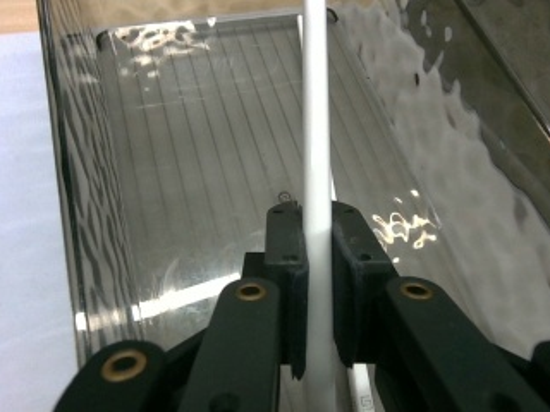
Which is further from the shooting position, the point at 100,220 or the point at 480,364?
the point at 100,220

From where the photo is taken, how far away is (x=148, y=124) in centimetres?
19.2

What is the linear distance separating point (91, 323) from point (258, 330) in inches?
1.91

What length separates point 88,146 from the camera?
0.425ft

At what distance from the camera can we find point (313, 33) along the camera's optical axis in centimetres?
12.2

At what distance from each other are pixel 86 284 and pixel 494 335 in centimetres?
17.0

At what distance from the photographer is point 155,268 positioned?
6.36 inches

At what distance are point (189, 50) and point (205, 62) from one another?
0.49 inches

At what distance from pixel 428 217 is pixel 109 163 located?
15.6 cm

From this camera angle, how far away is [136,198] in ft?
0.57

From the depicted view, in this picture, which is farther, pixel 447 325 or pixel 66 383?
pixel 66 383

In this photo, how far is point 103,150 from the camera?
16.0cm

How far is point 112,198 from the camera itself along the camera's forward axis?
15.4 centimetres

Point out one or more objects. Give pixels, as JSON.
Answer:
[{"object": "stick", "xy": [315, 155]}]

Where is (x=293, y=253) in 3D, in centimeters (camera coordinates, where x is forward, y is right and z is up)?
(8.4, 0.4, -1.1)

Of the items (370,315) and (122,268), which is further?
(122,268)

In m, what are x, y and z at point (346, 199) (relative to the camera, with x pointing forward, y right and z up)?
(0.188, 0.036, 0.003)

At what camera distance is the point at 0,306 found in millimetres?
149
